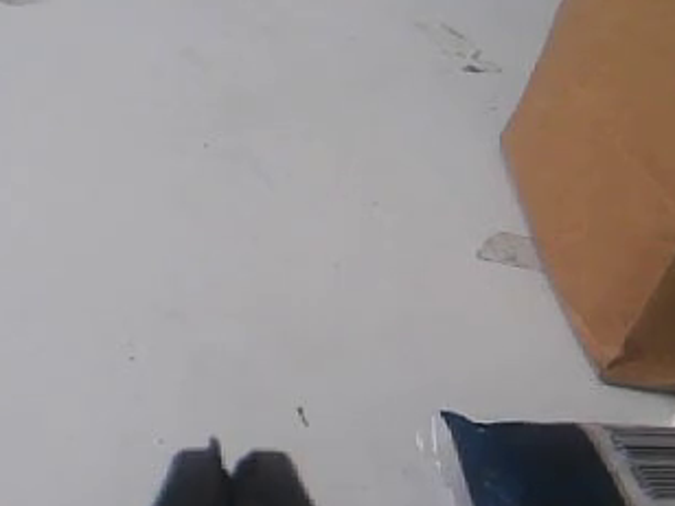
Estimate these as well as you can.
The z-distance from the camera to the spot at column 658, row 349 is 14 inches.
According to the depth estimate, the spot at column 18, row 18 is 19 inches from the camera.
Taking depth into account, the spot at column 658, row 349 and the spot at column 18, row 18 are 12 inches apart.
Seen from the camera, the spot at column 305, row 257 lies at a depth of 16 inches.
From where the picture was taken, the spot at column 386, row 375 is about 14 inches away.
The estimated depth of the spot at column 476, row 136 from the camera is 19 inches.
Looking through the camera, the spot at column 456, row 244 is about 16 inches away.
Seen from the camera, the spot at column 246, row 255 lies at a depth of 15 inches.
